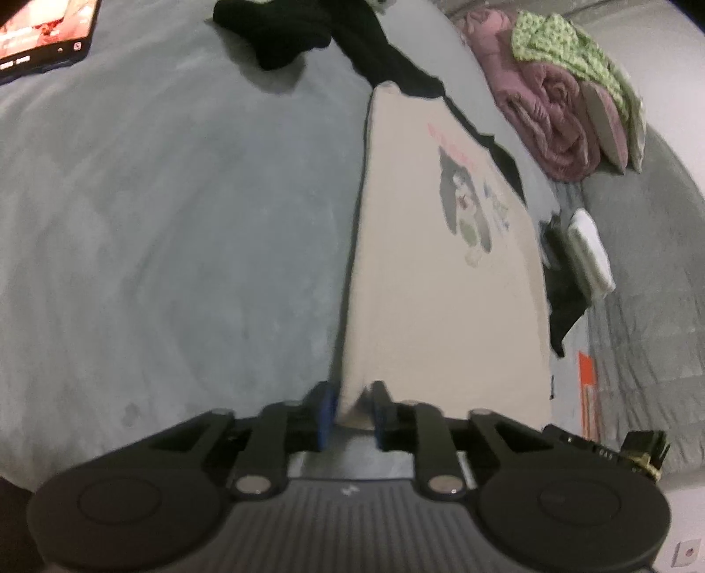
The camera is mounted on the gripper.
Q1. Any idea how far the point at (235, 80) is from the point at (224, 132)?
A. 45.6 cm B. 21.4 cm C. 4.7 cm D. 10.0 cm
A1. C.

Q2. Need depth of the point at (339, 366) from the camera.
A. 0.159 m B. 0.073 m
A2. A.

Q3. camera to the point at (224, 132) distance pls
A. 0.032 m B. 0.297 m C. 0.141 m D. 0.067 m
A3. C.

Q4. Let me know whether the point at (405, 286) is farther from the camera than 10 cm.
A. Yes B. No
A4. A.

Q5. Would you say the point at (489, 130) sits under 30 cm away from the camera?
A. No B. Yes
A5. A.

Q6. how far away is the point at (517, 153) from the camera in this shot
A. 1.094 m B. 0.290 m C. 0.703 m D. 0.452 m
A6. C.

